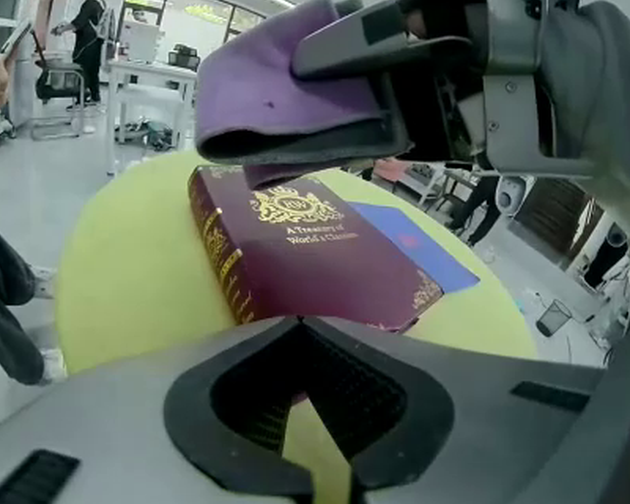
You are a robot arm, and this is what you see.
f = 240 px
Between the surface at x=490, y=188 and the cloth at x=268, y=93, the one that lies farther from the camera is the surface at x=490, y=188.
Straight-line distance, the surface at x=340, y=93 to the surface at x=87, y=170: 2.1 m.
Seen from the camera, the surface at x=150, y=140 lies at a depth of 1.9 m.
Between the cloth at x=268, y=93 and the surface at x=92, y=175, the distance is 2.0 m.
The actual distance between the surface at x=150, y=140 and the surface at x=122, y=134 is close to 0.3 m.
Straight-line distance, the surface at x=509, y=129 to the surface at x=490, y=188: 3.2 m.
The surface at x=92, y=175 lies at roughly 1.3 m from the camera.
